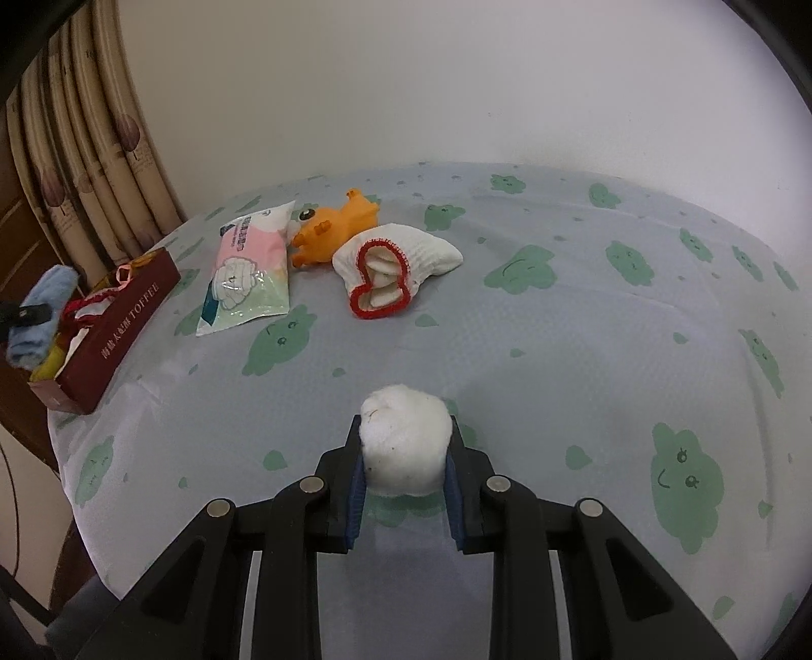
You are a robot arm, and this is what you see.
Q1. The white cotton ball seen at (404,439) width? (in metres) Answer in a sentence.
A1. In reality, the white cotton ball seen at (404,439) is 0.030 metres wide.

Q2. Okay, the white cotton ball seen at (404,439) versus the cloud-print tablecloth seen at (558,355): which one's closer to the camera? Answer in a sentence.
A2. Of the white cotton ball seen at (404,439) and the cloud-print tablecloth seen at (558,355), nearest the camera position is the white cotton ball.

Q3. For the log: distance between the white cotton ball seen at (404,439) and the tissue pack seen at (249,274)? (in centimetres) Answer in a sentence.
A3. In the real scene, the white cotton ball seen at (404,439) and the tissue pack seen at (249,274) are separated by 19.6 centimetres, point to point.

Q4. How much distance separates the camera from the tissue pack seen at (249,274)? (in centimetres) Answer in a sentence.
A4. The z-distance from the camera to the tissue pack seen at (249,274) is 22.3 centimetres.

